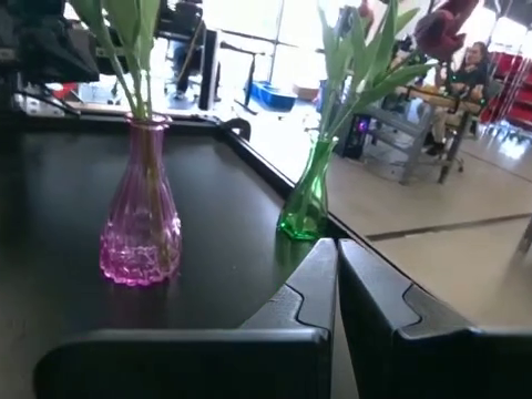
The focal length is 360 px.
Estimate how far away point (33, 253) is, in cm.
31.7
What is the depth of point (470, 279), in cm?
207.0
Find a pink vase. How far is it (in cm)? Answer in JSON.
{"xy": [140, 238], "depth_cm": 30.5}
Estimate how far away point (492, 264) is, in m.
2.31
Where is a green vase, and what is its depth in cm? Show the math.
Location: (305, 211)
Endpoints: (298, 240), (320, 140)
Apparent size = √((320 - 298)² + (240 - 140)²) = 102 px
Actual size ≈ 12.3 cm
Distance = focal length × actual size / apparent size = 360 × 12.3 / 102 = 43.4 cm
